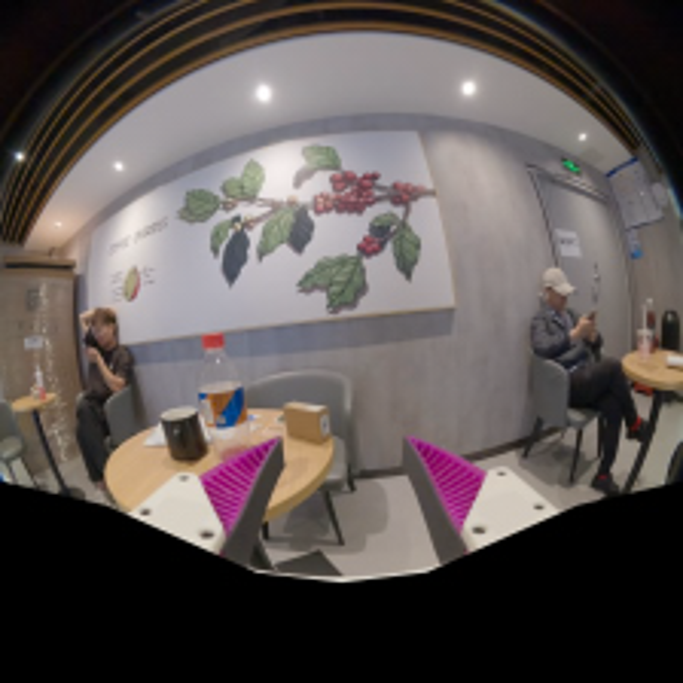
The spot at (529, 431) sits 153 centimeters from the camera.
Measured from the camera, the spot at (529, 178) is 135 centimeters away.
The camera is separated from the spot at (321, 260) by 143 centimeters.
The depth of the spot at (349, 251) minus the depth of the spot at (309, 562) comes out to 56 centimeters.
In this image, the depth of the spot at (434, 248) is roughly 140 centimeters.
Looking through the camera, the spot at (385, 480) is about 154 centimeters away.
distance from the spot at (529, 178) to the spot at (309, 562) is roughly 279 centimeters
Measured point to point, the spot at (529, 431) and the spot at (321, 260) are 188 centimeters apart.
